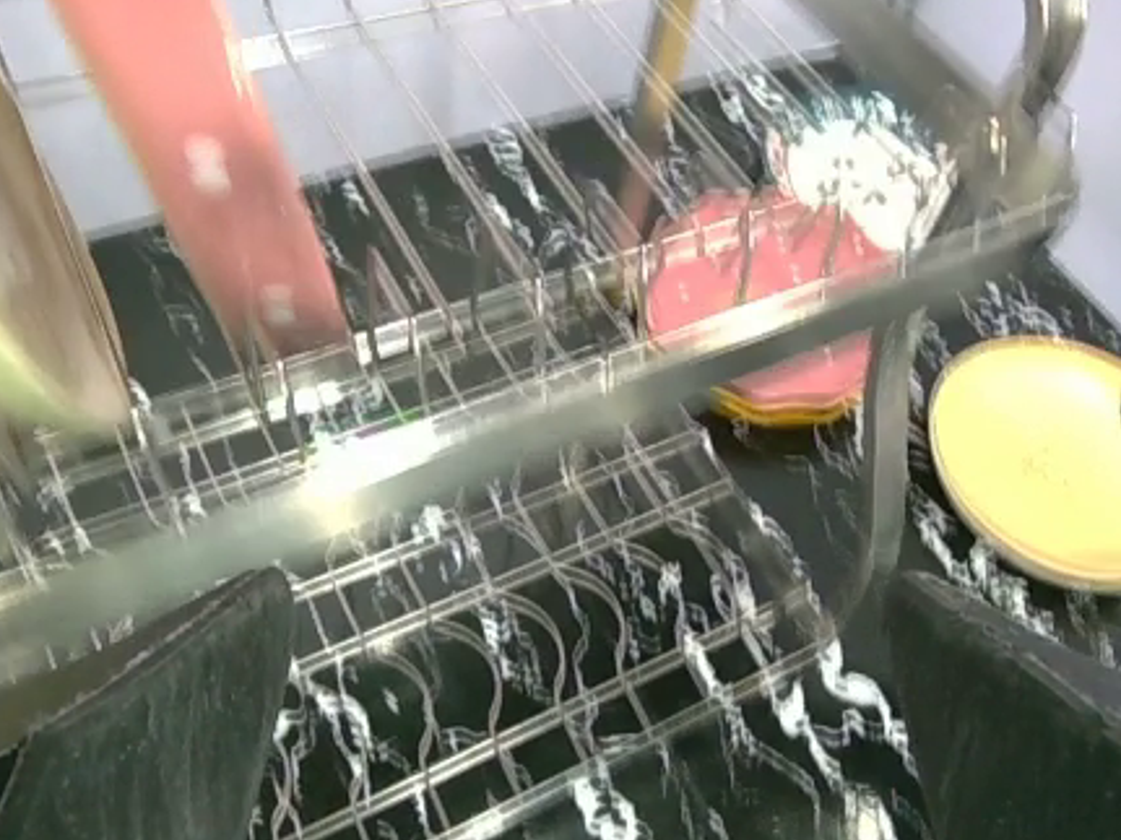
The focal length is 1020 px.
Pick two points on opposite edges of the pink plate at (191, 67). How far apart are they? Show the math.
Physical size ≈ 2.5 cm
Opposite edges: (110, 108), (238, 44)
Size in the image = √((238 − 110)² + (108 − 44)²) = 143 px
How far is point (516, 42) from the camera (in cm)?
77.9
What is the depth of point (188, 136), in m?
0.175
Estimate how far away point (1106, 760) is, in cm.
8.6
